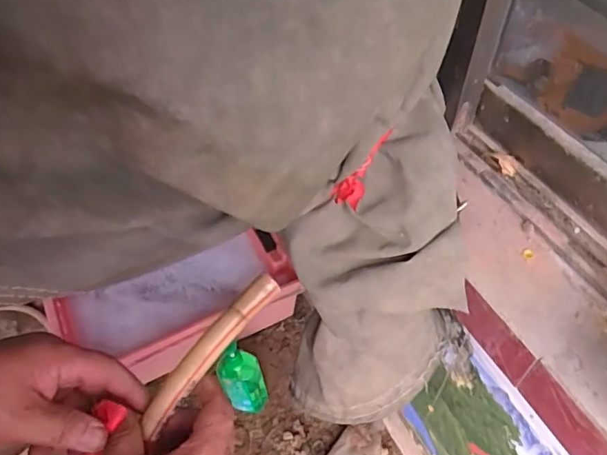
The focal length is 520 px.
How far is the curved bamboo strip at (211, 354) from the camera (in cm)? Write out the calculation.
Edge pixels: (271, 276), (142, 429)
True size: about 14.6 cm
Apparent size = sqrt((271 - 142)^2 + (429 - 276)^2) = 200 px
Distance from the camera = focal length * true size / apparent size = 520 * 14.6 / 200 = 38.0 cm
